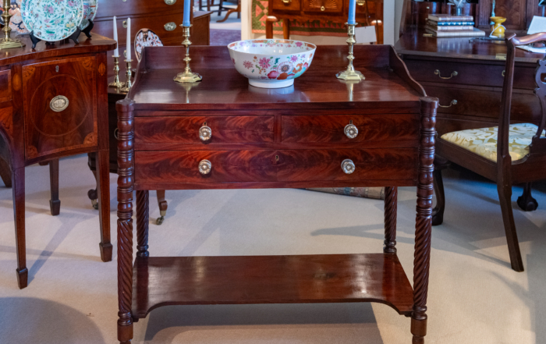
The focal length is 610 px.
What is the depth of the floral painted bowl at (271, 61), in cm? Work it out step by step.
Endpoints: (227, 47), (316, 47)
Actual span ≈ 27.8 cm
Span in pixels = 316 - 227 = 89 px
Distance = focal length * actual span / span in pixels = 610 * 27.8 / 89 = 190.5 cm
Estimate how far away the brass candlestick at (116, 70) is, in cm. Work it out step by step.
Endpoints: (118, 56), (113, 87)
Actual span ≈ 14.1 cm
Span in pixels = sqrt((118 - 113)^2 + (87 - 56)^2) = 31 px
Distance = focal length * actual span / span in pixels = 610 * 14.1 / 31 = 277.5 cm
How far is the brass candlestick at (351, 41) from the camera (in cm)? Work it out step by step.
Endpoints: (347, 24), (358, 80)
Actual span ≈ 19.1 cm
Span in pixels = sqrt((358 - 347)^2 + (80 - 24)^2) = 57 px
Distance = focal length * actual span / span in pixels = 610 * 19.1 / 57 = 204.4 cm
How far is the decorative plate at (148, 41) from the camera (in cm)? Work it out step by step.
Endpoints: (135, 55), (159, 38)
Actual span ≈ 13.9 cm
Span in pixels = sqrt((159 - 135)^2 + (55 - 38)^2) = 29 px
Distance = focal length * actual span / span in pixels = 610 * 13.9 / 29 = 292.4 cm
